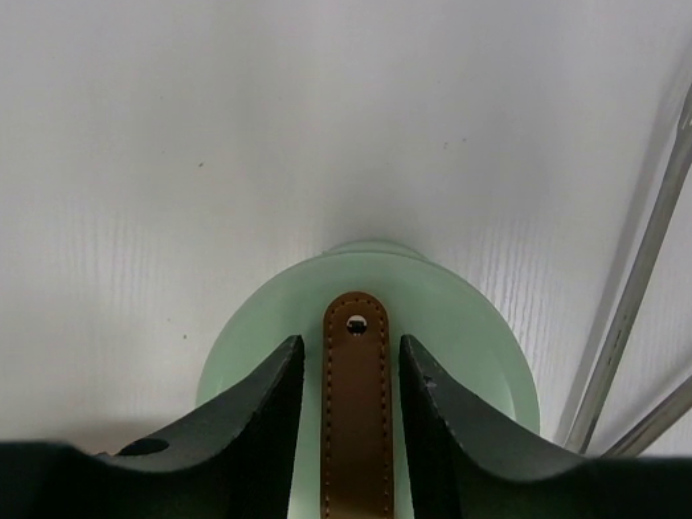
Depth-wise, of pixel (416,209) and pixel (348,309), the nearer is pixel (348,309).
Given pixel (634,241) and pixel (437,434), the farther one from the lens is pixel (634,241).
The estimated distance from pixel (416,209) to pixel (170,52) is 171 mm.
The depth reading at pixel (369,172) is 305 mm.
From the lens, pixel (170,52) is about 307 mm away.
